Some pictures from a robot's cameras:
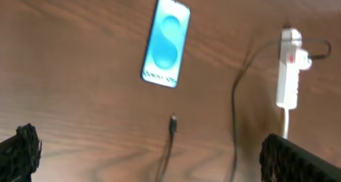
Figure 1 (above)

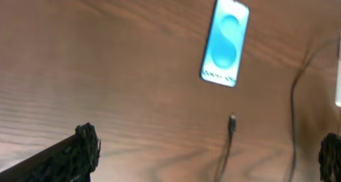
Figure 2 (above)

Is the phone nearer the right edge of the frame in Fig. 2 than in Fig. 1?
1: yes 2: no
1
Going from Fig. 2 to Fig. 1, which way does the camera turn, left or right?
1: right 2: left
1
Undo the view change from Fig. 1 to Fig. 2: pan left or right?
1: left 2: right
2
